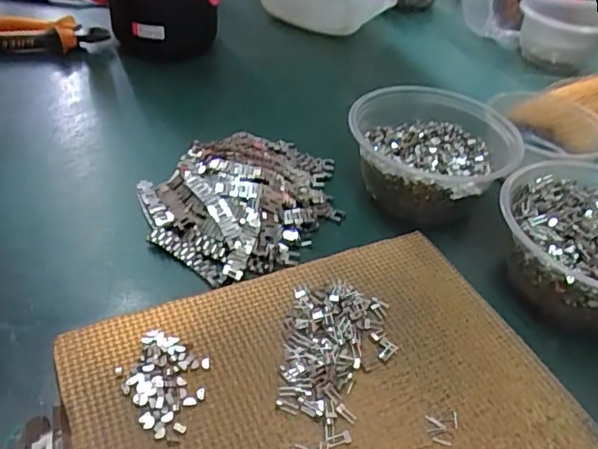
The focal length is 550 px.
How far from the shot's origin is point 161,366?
1.018 feet

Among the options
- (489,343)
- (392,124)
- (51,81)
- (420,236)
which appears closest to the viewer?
(489,343)

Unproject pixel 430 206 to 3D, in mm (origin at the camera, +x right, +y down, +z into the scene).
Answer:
(100, -14, 420)

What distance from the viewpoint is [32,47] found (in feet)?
1.981

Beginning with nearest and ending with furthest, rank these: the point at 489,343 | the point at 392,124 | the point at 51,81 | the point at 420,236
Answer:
the point at 489,343
the point at 420,236
the point at 392,124
the point at 51,81

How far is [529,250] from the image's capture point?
35.6 cm

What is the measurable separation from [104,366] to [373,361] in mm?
154

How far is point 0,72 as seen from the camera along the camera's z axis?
1.925 feet

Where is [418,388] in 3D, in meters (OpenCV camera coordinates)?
(0.069, 0.094, 0.318)

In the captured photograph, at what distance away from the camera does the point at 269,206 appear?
1.299ft

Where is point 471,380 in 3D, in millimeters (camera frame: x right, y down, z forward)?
(102, 92, 326)

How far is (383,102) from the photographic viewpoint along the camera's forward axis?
0.474m

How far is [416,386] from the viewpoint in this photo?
0.319 meters

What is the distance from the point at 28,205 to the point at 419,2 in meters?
0.578

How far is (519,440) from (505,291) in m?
0.132

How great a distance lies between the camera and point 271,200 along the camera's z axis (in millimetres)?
399

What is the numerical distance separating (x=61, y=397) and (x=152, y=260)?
0.120m

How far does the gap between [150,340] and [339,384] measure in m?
0.113

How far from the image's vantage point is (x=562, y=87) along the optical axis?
57.2 centimetres

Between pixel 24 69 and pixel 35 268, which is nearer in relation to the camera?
pixel 35 268

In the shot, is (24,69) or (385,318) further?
(24,69)

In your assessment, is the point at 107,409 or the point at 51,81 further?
the point at 51,81

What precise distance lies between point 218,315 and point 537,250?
207mm
